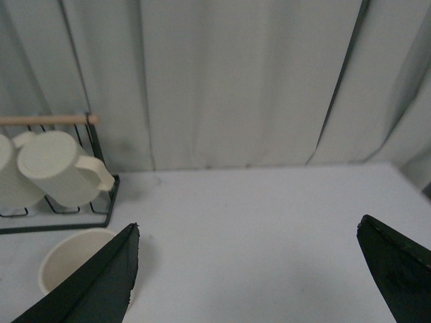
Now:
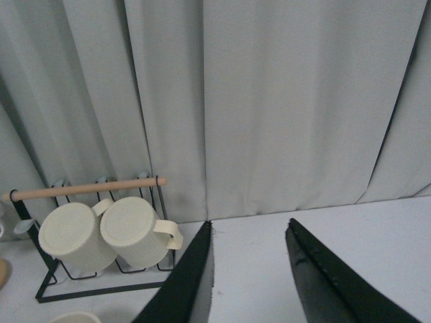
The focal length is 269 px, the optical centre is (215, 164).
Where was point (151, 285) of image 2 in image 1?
[84, 226]
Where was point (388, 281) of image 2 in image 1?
[317, 236]
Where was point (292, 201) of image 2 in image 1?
[241, 157]
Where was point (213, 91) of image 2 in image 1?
[150, 24]
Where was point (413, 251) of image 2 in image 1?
[347, 211]
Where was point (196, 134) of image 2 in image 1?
[135, 73]
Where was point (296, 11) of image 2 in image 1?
out of view
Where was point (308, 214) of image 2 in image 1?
[257, 171]
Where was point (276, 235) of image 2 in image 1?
[221, 188]
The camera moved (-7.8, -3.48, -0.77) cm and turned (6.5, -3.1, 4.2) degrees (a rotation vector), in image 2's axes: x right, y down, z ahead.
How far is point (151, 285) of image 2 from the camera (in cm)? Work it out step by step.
In image 1: (84, 226)
Lens distortion: small
Without the rotation = (84, 226) rotated by (-6.5, 3.1, -4.2) degrees = (103, 266)
Shift in x = 103 − 151 = -48 px
Pixels from centre = 103 − 215 = -112 px
Depth = (focal length × move right − pixels from centre × move ahead) / shift = (269 × (-7.8) − (-112) × (-0.77)) / (-48) = (-2098.2 − 86.24) / (-48) = -2184.44 / (-48) = 45.5 cm
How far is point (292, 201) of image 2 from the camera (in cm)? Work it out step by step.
In image 1: (241, 157)
Lens distortion: small
Without the rotation = (241, 157) rotated by (-6.5, 3.1, -4.2) degrees = (256, 185)
Shift in x = 256 − 292 = -36 px
Pixels from centre = 256 − 215 = 41 px
Depth = (focal length × move right − pixels from centre × move ahead) / shift = (269 × (-7.8) − 41 × (-0.77)) / (-36) = (-2098.2 − (-31.57)) / (-36) = -2066.63 / (-36) = 57.4 cm
